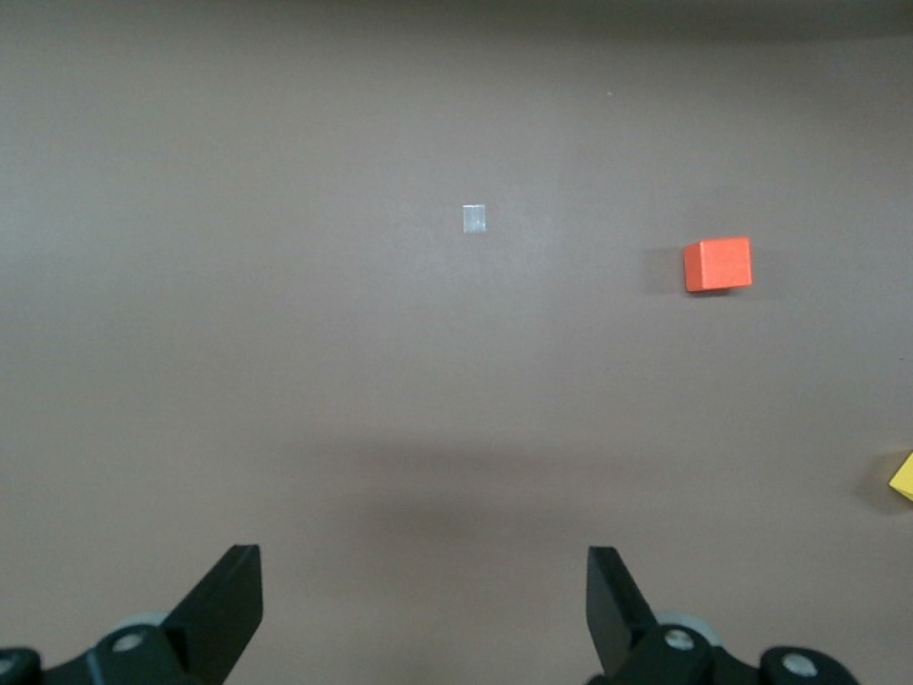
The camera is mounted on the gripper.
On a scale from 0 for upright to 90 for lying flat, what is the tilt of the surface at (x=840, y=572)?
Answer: 90 deg
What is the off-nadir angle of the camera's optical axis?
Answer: 4 deg
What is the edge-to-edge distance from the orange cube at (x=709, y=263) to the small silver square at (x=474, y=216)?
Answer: 207 millimeters
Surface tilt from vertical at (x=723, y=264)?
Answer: 89 deg
